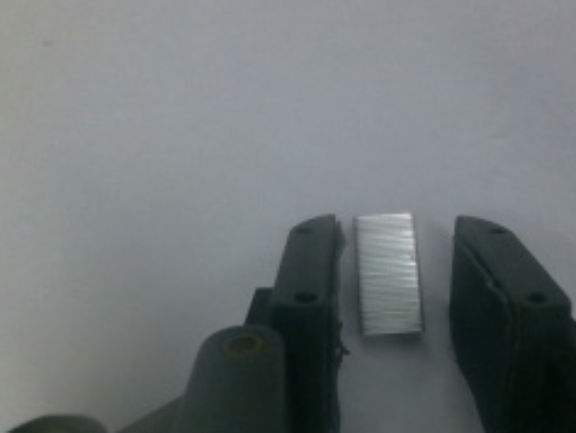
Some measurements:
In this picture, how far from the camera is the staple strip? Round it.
About 0.11m
